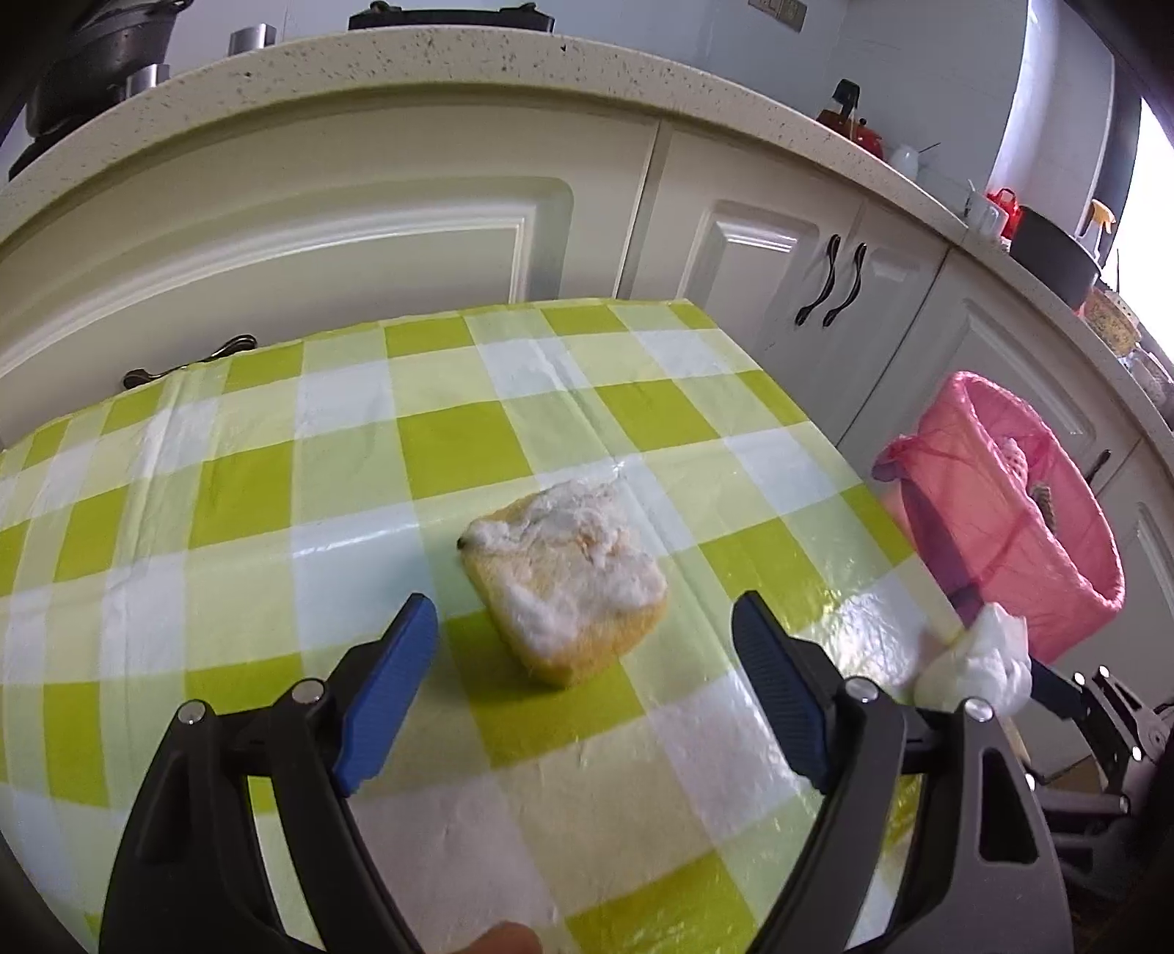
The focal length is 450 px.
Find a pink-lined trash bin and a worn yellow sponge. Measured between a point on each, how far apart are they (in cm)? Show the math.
Pink-lined trash bin: at (968, 555), depth ≈ 20.1 cm
Worn yellow sponge: at (564, 577), depth ≈ 14.6 cm
Difference in the image plane ≈ 24.2 cm
Depth difference = 20.1 - 14.6 = 5.5 cm
Distance = sqrt(difference in the image plane^2 + depth difference^2) = sqrt(24.2^2 + 5.5^2) = 24.8 cm
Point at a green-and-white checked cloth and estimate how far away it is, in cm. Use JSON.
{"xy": [210, 531], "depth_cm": 15.3}
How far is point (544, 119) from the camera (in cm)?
22.9
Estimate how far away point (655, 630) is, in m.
0.168
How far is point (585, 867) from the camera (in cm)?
10.6
